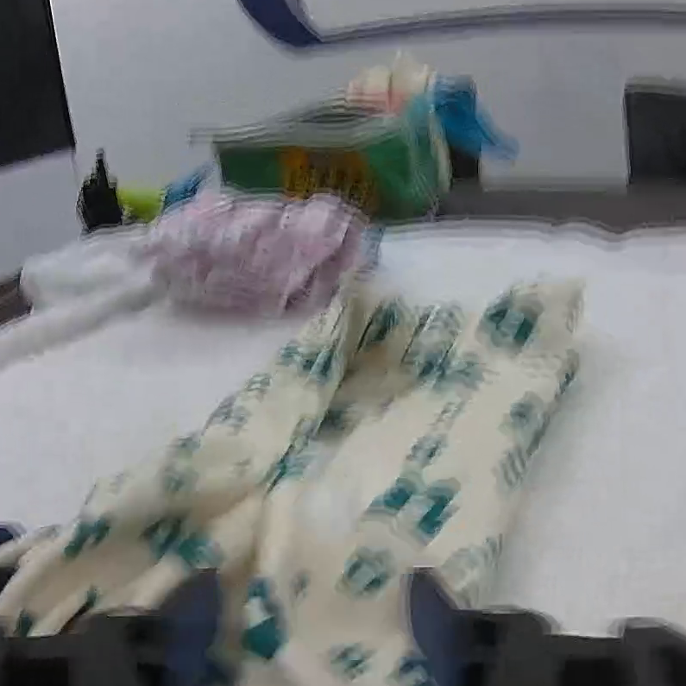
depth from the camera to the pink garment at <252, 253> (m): 0.458
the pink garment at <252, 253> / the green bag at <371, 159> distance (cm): 30.4
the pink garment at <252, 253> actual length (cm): 18.9
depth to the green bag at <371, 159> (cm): 68.1
